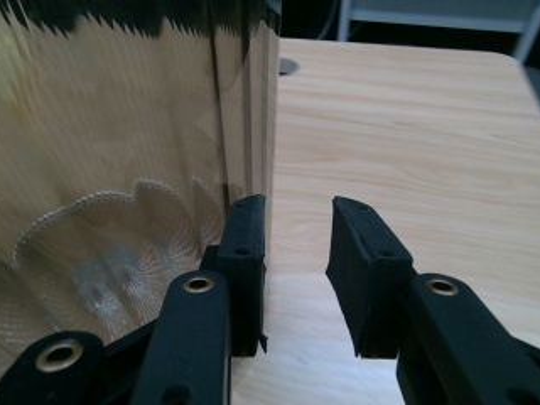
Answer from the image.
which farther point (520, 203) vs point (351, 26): Point (351, 26).
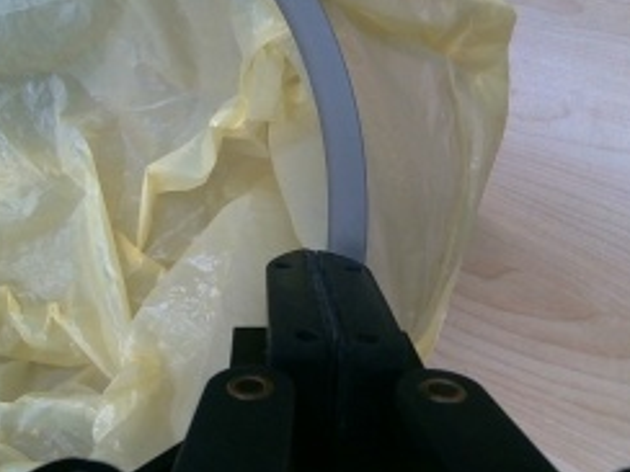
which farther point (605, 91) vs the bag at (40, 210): Point (605, 91).
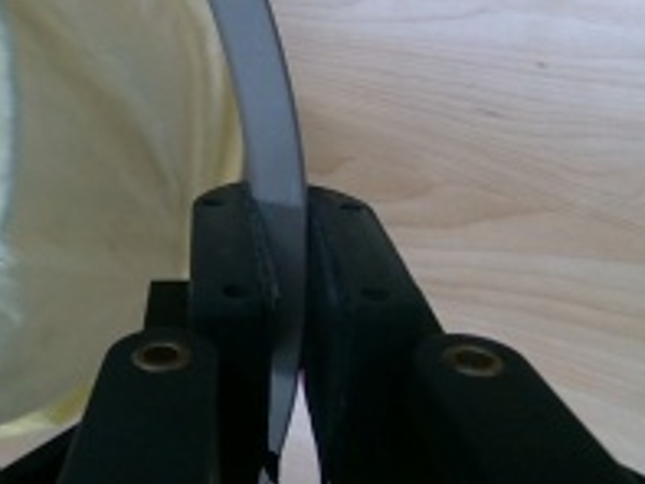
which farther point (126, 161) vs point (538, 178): Point (538, 178).
